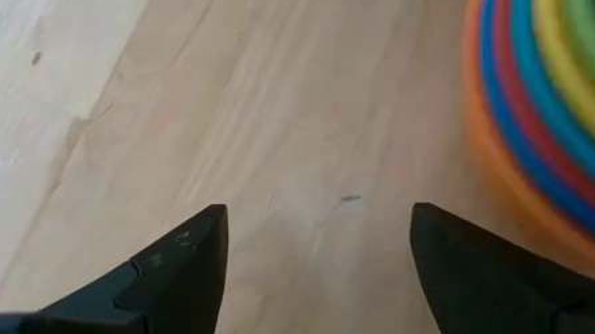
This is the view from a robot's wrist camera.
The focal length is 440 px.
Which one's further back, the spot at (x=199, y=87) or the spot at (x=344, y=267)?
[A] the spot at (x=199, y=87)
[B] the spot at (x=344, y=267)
A
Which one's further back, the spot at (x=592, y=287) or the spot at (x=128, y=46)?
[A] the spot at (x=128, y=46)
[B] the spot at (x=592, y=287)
A
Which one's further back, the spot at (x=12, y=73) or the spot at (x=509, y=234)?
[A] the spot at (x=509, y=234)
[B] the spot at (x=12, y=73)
B
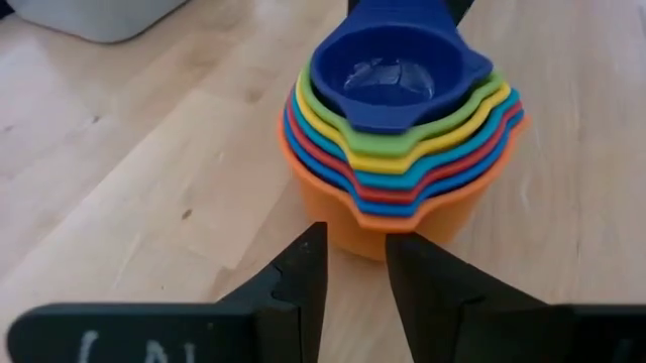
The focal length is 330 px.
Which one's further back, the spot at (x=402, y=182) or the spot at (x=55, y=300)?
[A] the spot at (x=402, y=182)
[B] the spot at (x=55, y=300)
B
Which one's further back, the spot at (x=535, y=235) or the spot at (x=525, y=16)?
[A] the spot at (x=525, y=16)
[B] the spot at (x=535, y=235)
A
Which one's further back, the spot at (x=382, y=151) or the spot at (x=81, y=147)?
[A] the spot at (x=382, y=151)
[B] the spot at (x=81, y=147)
B
